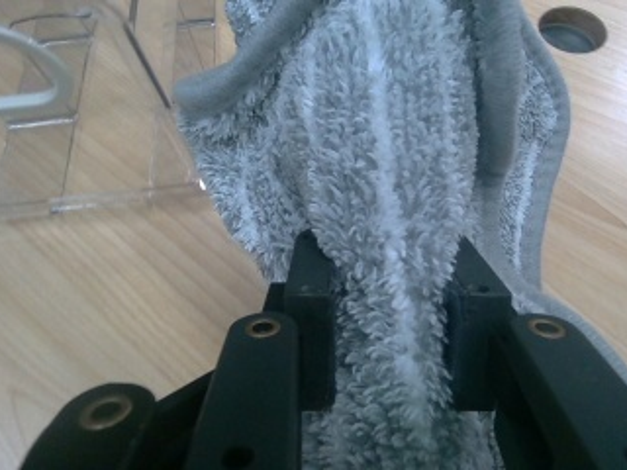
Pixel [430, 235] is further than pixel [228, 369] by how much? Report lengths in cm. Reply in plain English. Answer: About 2.1 centimetres.
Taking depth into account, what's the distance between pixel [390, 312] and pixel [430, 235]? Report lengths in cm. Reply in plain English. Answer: Best guess: 1.7 centimetres.
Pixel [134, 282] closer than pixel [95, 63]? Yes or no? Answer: yes
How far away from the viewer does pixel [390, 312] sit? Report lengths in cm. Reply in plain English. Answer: Its depth is about 8.2 centimetres.
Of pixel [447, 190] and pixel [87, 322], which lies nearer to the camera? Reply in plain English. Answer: Pixel [447, 190] sits closer.
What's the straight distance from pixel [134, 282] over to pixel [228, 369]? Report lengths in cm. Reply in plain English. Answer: About 21.0 centimetres apart.
